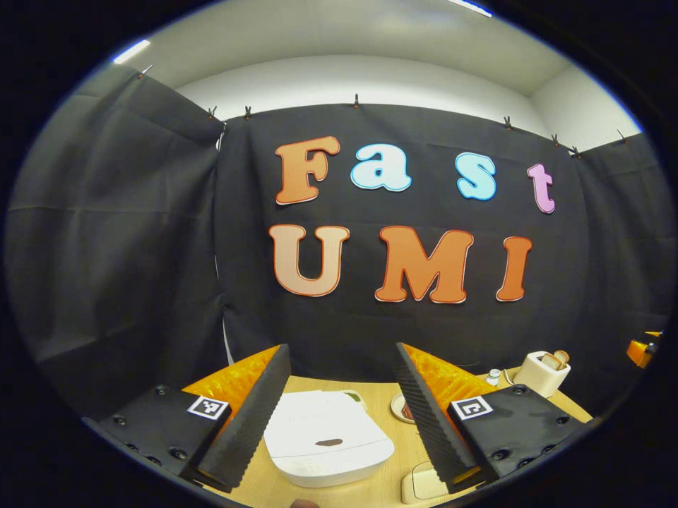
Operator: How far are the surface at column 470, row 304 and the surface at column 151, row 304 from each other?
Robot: About 118 centimetres.
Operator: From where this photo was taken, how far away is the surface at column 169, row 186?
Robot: About 64 centimetres.
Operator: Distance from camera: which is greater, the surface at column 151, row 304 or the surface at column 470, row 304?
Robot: The surface at column 470, row 304.
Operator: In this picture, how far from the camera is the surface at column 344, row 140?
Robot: About 85 centimetres.
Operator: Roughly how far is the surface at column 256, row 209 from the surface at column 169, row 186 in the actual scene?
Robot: About 41 centimetres.
